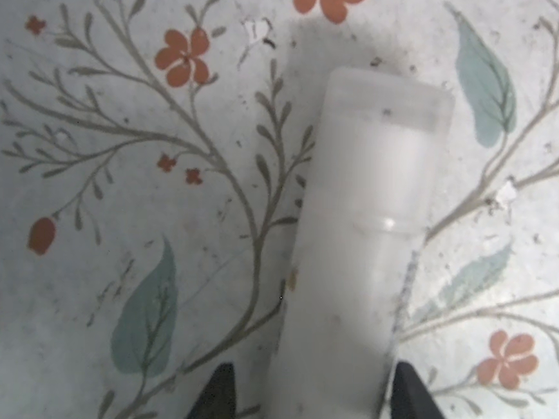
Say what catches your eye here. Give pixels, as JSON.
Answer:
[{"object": "white tube", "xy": [377, 190]}]

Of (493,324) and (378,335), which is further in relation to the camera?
(493,324)

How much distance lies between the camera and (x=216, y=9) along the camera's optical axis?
0.093 meters

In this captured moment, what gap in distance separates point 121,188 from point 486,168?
3.37 inches

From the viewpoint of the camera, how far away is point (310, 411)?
9.2 cm

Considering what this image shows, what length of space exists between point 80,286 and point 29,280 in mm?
12

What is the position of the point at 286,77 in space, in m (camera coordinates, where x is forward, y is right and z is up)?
(0.096, 0.002, 0.028)

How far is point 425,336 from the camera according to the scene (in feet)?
0.362

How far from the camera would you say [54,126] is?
0.100 metres

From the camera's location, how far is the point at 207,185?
0.102m

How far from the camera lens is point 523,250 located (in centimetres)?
10.4

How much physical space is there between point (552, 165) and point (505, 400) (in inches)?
2.25

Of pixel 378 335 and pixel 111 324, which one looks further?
pixel 111 324

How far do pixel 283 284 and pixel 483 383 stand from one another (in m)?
0.056

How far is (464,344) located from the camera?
0.363 ft

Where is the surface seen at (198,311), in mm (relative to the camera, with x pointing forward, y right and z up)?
(109, -19, -22)

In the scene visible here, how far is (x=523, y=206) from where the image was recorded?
4.01 inches
